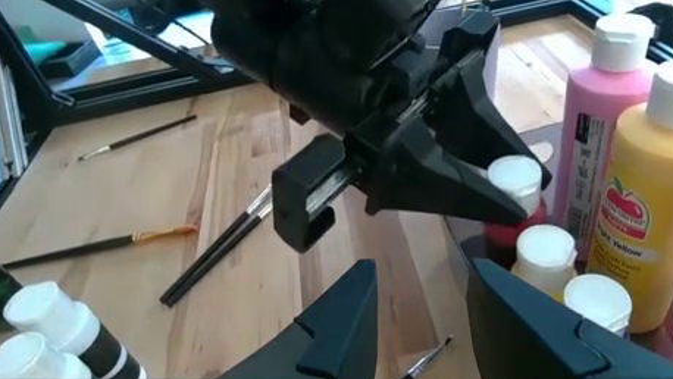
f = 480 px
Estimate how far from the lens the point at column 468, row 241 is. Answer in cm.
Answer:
35.6
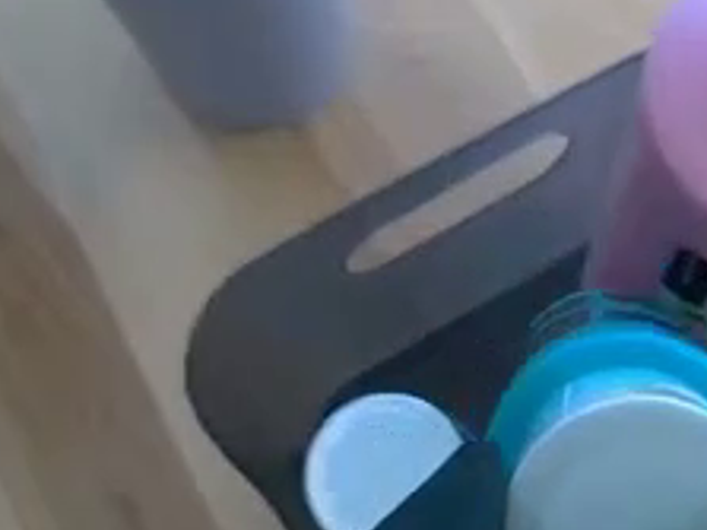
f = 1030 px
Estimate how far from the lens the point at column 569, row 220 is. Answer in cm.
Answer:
26.5
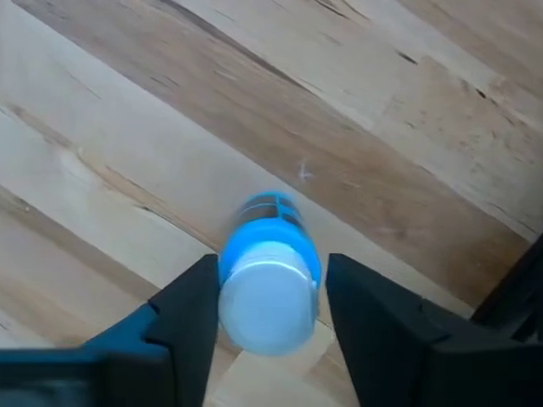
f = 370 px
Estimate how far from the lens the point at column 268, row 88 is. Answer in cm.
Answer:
18.2
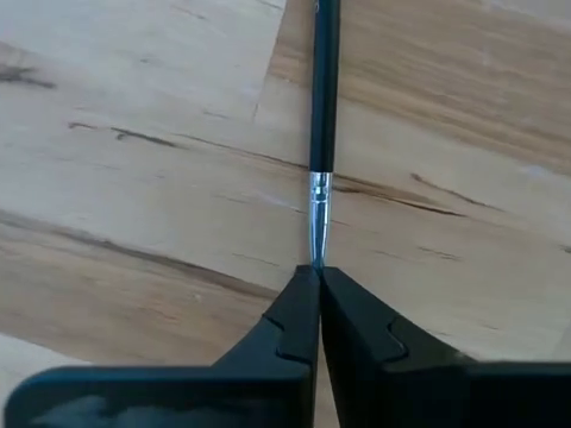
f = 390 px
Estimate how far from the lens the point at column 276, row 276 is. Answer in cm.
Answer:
11.2
